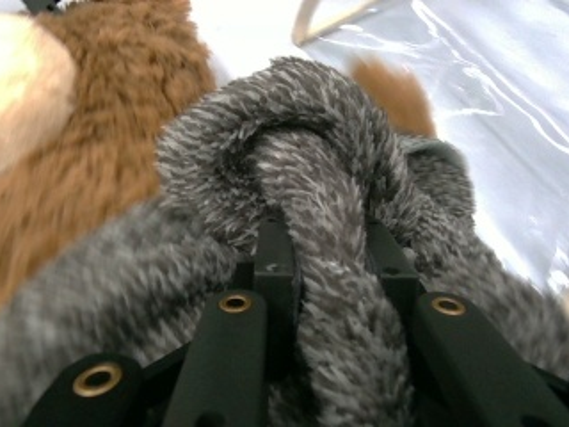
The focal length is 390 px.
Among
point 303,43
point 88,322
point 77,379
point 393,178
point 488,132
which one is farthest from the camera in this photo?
point 303,43

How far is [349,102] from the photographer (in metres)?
0.09

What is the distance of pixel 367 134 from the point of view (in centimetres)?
9.4

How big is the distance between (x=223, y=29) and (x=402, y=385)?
302mm

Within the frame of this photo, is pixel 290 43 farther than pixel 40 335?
Yes

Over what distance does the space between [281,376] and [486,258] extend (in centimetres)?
6.0

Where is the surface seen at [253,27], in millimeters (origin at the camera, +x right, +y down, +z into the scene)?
(-24, -146, 303)

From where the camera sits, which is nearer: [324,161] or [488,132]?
[324,161]

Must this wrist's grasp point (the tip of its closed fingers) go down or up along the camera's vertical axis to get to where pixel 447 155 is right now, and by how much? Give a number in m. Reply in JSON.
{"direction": "up", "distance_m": 0.026}

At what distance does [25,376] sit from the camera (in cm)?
7.1

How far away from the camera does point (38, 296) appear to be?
81 mm

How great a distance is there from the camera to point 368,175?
0.10m

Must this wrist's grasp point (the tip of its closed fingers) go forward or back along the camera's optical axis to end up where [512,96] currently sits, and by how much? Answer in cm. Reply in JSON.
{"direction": "forward", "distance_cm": 14.4}

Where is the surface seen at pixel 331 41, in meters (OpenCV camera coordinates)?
(0.036, -0.130, 0.292)

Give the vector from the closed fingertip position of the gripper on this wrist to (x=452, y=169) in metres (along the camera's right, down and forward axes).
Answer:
(0.049, -0.021, 0.018)

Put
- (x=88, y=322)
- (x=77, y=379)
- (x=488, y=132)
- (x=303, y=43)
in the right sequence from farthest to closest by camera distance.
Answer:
(x=303, y=43) > (x=488, y=132) > (x=88, y=322) > (x=77, y=379)

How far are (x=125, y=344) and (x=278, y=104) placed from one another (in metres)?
0.06

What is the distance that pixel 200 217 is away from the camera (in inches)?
3.74

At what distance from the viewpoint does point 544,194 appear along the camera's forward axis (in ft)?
0.73

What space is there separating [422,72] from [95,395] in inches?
11.04

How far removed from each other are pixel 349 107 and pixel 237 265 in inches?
1.80

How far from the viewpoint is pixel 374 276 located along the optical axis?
0.08 metres

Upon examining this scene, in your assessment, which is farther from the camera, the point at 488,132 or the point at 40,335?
the point at 488,132

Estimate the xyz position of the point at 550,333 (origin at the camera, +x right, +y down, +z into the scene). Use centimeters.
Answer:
(5.7, 2.6, 8.3)

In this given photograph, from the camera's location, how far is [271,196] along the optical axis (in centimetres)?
9.1

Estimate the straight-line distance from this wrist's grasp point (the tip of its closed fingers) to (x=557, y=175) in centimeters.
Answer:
19.3
